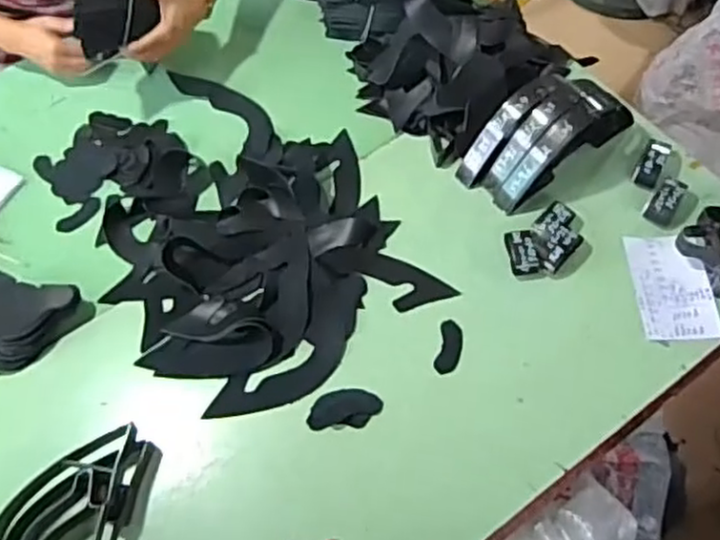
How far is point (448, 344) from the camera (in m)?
0.918
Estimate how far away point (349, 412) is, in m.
0.879
